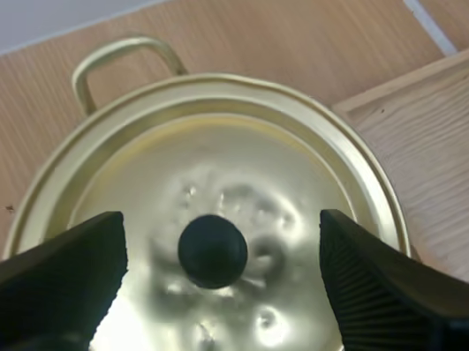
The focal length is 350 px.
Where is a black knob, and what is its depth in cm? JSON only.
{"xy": [213, 251], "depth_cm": 12.3}
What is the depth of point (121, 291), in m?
0.142
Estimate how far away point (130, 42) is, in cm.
16.1
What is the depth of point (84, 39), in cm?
26.6
